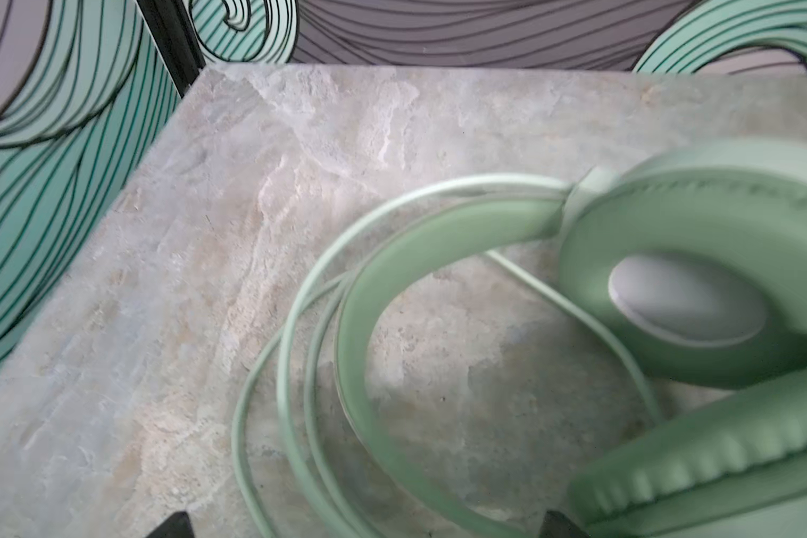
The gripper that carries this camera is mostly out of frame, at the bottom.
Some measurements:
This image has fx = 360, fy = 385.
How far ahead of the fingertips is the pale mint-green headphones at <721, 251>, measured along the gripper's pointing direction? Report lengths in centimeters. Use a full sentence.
The remaining forward travel before the fingers are even with the pale mint-green headphones at <721, 251> is 5.3cm.
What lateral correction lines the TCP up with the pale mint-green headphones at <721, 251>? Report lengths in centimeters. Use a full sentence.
The off-center distance of the pale mint-green headphones at <721, 251> from the gripper centerline is 12.0cm right.
